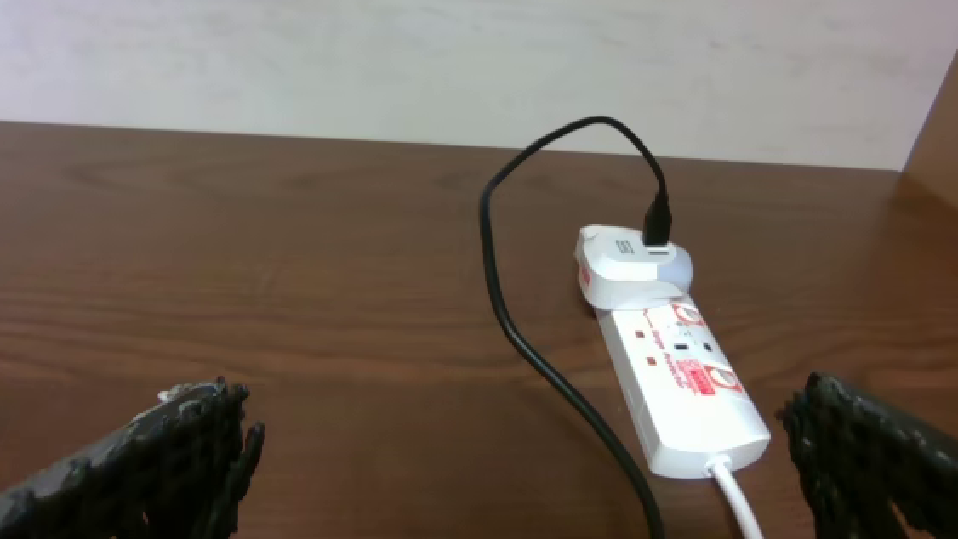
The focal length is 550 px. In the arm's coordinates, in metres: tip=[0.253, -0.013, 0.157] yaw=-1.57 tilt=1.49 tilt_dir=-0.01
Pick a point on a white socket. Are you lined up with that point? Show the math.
White socket: at (681, 373)
Going straight down, the gripper lands: below the image
Error right in the image ≈ 0.106 m
Error up in the image ≈ 0.162 m
Image right, in the arm's axes = (cos(yaw), sin(yaw)) = (cos(-1.57), sin(-1.57)) = (0.001, -1.000)
Image up, in the arm's axes = (-sin(yaw), cos(yaw)) = (1.000, 0.001)
Move = error right · image right + error up · image up = 0.106 · (0.001, -1.000) + 0.162 · (1.000, 0.001) = (0.162, -0.106) m
Goal = tip + move = (0.253, -0.013) + (0.162, -0.106) = (0.415, -0.119) m
Length of the move = √(0.162² + (-0.106)²) = 0.194 m
Lined up (within 0.02 m)? 0.194 ≥ 0.02, so no
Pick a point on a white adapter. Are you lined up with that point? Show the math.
White adapter: at (621, 260)
Going straight down, the gripper lands: below the image
Error right in the image ≈ 0.079 m
Error up in the image ≈ 0.226 m
Image right, in the arm's axes = (cos(yaw), sin(yaw)) = (cos(-1.57), sin(-1.57)) = (0.001, -1.000)
Image up, in the arm's axes = (-sin(yaw), cos(yaw)) = (1.000, 0.001)
Move = error right · image right + error up · image up = 0.079 · (0.001, -1.000) + 0.226 · (1.000, 0.001) = (0.226, -0.079) m
Goal = tip + move = (0.253, -0.013) + (0.226, -0.079) = (0.479, -0.092) m
Length of the move = √(0.226² + (-0.079)²) = 0.239 m
Lined up (within 0.02 m)? 0.239 ≥ 0.02, so no
